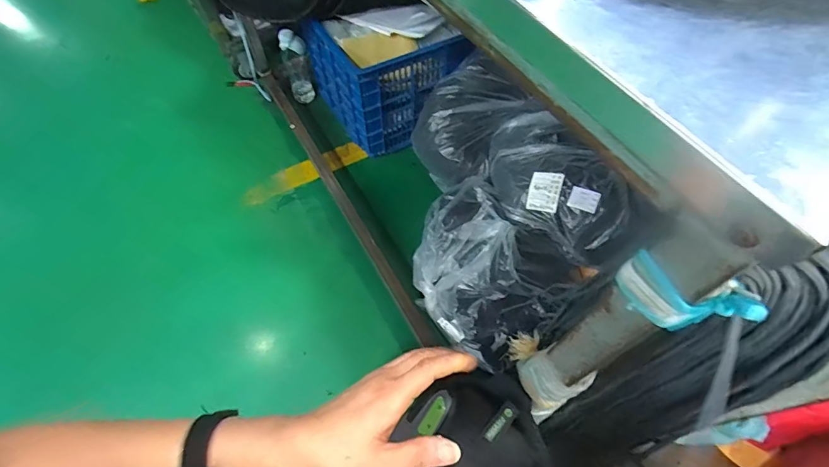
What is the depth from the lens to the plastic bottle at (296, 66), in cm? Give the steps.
Edges: (287, 28), (303, 104)
Actual size across the line of sight ≈ 23.4 cm
Size in pixels = √((303 − 287)² + (104 − 28)²) = 78 px
Focal length ≈ 420 px
Depth = focal length × actual size ÷ size in pixels = 420 × 23.4 ÷ 78 = 126.0 cm
